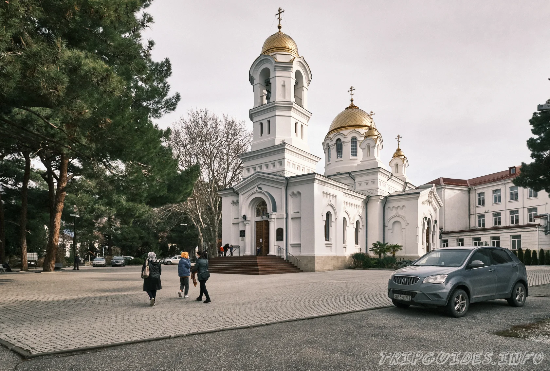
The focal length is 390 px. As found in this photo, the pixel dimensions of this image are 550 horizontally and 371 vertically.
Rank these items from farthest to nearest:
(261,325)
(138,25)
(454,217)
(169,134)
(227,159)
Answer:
(454,217) > (227,159) > (169,134) > (138,25) > (261,325)

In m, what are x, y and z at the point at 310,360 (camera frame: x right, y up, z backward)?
(0.48, -2.35, -5.28)

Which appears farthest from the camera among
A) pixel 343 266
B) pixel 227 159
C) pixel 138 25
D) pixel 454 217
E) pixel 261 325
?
pixel 454 217

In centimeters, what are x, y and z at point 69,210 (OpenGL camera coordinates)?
(-1541, -188, -2942)

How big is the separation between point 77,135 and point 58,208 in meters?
14.2

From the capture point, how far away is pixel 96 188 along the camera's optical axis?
47.0 ft

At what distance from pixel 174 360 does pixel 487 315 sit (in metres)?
6.69

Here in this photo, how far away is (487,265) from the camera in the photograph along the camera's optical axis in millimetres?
9180

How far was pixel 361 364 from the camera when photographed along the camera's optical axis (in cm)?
507

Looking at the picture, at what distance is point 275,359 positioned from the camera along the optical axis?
5.30m

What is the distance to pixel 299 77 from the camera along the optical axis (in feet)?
91.7

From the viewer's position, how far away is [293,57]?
26984mm

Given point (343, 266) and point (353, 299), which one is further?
point (343, 266)

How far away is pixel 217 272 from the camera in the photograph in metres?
23.8

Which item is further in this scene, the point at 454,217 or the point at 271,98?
the point at 454,217

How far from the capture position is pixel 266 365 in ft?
16.6

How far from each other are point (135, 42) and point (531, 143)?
18101mm

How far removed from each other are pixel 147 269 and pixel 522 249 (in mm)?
36468

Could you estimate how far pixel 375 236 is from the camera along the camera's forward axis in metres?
30.6

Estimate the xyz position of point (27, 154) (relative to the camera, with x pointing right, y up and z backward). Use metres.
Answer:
(-15.32, 1.94, -24.30)

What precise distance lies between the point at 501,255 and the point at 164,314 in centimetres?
816

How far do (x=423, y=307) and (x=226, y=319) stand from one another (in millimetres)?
4665

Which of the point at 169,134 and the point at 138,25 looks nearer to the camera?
the point at 138,25
